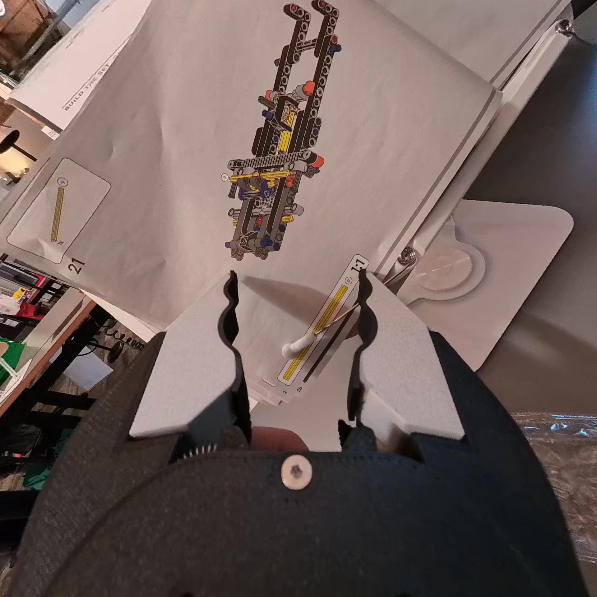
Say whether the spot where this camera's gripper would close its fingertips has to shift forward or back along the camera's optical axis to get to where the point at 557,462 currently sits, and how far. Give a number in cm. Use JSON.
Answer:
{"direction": "forward", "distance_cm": 4.1}

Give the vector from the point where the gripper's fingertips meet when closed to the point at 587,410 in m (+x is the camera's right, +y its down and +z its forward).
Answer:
(0.228, 0.104, 0.046)

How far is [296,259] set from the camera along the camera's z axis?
0.481 ft

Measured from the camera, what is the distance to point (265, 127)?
140 mm

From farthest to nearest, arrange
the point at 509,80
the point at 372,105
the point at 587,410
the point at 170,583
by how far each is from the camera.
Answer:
the point at 587,410, the point at 509,80, the point at 372,105, the point at 170,583

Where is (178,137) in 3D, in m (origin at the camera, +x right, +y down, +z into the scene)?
(-0.068, -0.091, 0.142)

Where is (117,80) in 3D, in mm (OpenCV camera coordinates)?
(-100, -120, 138)

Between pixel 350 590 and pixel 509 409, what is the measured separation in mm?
265

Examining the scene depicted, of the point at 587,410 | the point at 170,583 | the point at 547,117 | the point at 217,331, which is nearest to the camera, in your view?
the point at 170,583

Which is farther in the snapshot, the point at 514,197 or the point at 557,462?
the point at 514,197

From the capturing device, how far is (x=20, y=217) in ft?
0.447

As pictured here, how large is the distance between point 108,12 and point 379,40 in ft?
0.796

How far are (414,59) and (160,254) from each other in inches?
7.22

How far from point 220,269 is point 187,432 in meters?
0.105

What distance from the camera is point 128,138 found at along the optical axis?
0.465 ft

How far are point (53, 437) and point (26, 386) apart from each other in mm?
792

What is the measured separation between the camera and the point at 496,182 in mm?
338

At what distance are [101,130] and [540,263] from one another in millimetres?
386

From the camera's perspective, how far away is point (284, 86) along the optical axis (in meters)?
0.139

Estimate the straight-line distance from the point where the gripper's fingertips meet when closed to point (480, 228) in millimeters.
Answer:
291

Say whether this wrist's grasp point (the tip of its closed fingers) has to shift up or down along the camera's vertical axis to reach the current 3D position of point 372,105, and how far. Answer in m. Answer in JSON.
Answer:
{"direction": "up", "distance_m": 0.093}

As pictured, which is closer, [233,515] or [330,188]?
[233,515]

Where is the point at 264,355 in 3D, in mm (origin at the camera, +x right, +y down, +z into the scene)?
(-21, 36, 157)

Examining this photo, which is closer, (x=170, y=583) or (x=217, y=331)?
(x=170, y=583)

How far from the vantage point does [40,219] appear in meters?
0.138

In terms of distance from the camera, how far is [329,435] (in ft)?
0.977

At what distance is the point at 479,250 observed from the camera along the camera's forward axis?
30.4 cm
